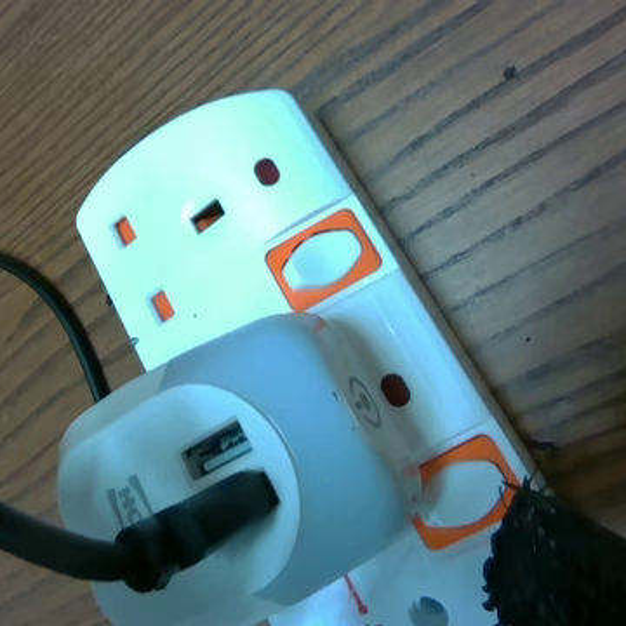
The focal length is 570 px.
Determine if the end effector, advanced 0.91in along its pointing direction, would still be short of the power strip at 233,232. yep
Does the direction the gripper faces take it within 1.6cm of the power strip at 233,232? nope
